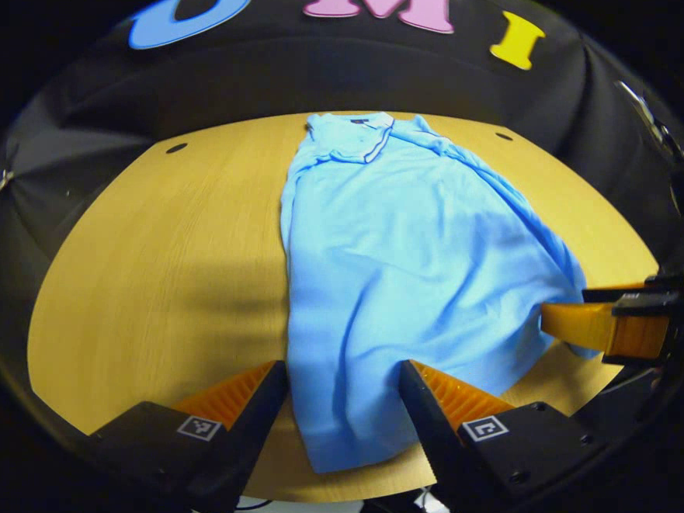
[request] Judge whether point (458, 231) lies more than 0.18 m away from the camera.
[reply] yes
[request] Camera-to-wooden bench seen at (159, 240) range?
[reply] 0.224 m
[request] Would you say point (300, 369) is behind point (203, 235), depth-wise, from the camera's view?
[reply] no
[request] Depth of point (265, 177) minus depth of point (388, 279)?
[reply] 0.116 m
